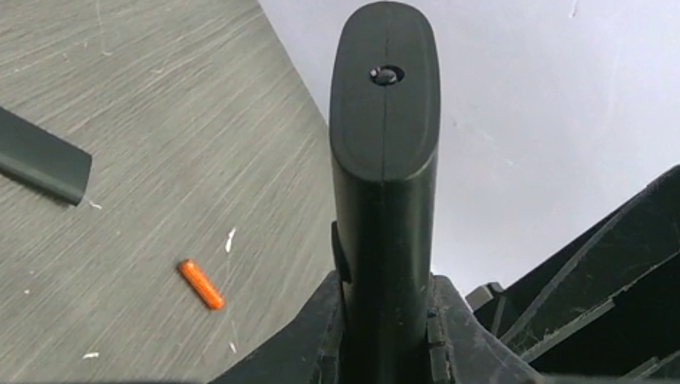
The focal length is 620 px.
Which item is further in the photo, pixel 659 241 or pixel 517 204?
pixel 517 204

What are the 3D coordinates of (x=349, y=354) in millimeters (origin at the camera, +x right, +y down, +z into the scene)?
(2, 26, 99)

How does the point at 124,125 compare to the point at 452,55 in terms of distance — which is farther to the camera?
the point at 452,55

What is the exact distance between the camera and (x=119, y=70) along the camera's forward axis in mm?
472

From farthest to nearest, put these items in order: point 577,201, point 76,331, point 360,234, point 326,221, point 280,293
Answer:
point 577,201, point 326,221, point 280,293, point 76,331, point 360,234

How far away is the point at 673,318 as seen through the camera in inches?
7.31

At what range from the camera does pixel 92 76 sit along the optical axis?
446 millimetres

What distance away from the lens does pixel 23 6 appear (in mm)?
416

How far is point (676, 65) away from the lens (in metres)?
0.666

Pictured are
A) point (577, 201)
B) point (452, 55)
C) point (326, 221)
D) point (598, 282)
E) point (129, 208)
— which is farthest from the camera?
point (577, 201)

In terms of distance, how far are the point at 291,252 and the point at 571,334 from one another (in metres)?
0.420

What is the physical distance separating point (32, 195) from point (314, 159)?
0.361m

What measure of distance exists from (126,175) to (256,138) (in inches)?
7.14

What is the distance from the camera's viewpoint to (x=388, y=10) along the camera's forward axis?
91mm

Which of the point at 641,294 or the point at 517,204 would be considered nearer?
the point at 641,294

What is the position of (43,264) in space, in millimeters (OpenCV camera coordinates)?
(-165, 41, 360)

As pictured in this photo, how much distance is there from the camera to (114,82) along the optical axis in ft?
1.519

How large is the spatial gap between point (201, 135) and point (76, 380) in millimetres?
237

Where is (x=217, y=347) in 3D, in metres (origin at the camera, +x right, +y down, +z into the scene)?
(-0.088, 0.113, 0.455)

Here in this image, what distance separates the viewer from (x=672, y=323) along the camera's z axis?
0.186m

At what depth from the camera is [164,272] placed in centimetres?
43.7

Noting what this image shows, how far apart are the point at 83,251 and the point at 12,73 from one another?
11.5cm

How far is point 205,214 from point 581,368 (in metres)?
0.355
